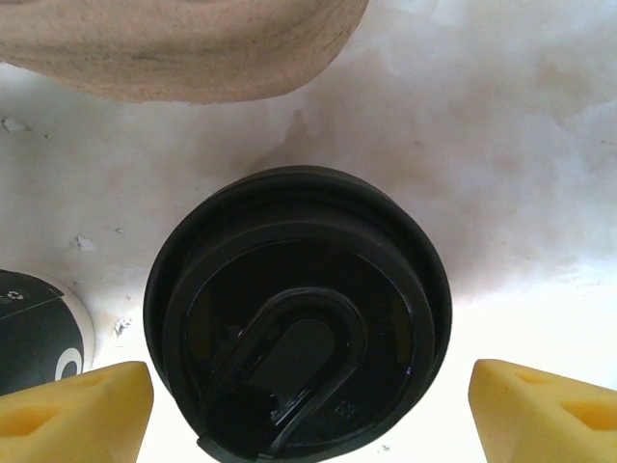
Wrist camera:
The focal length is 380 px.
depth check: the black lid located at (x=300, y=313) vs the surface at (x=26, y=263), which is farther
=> The surface at (x=26, y=263)
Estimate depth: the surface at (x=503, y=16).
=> 5.5 inches
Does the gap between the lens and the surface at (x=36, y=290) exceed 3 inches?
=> Yep
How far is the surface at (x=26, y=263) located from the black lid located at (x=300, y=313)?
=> 5.2 inches
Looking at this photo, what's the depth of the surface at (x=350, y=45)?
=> 5.6 inches
